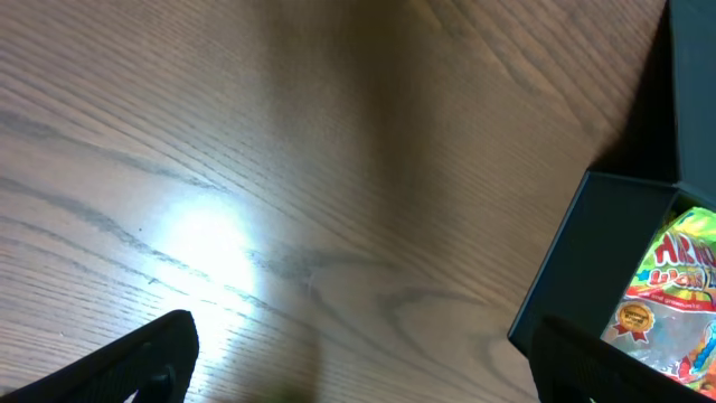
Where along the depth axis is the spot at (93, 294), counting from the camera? approx. 25.9 cm
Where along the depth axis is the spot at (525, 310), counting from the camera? approx. 35.6 cm
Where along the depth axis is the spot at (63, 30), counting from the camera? approx. 22.0 cm
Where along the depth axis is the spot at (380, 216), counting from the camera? approx. 29.8 cm
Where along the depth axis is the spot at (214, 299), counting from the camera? approx. 28.1 cm
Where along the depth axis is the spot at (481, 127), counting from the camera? approx. 30.1 cm
